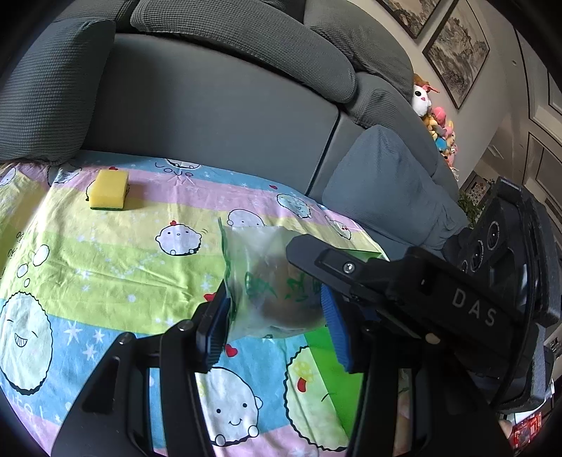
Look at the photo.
Prompt: How far away from the viewer does the spot at pixel <149, 362> sit? (in cm)
Response: approx. 6.3 centimetres

Prompt: From where this photo was taken, how far away is the spot at pixel <118, 131>? (in cm)
Response: approx. 38.5 centimetres

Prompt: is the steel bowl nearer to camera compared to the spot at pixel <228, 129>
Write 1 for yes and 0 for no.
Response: not in view

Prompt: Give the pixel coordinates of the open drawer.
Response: no open drawer visible

